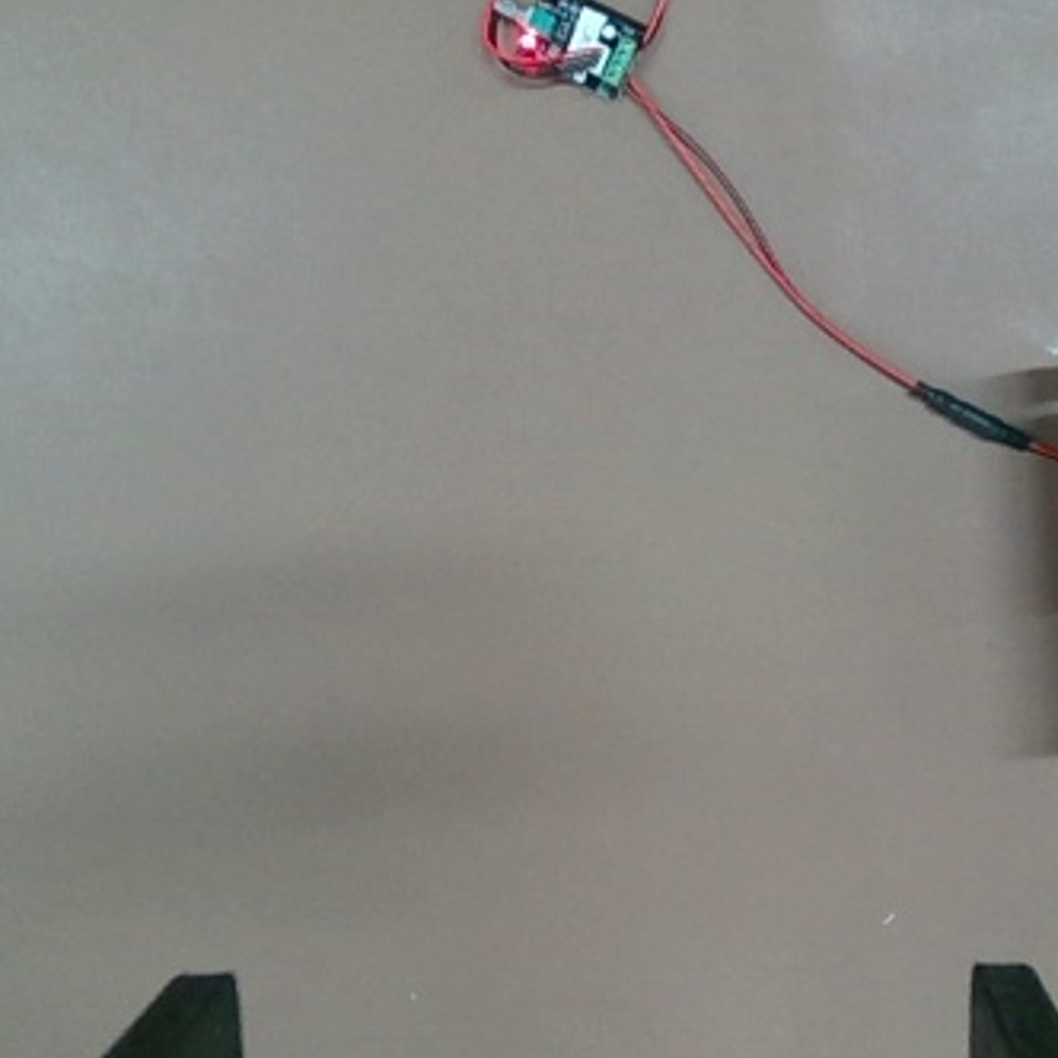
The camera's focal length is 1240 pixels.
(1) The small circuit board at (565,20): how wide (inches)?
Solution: Approximately 1.3 in.
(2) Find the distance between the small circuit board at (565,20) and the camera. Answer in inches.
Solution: Roughly 21.3 in.
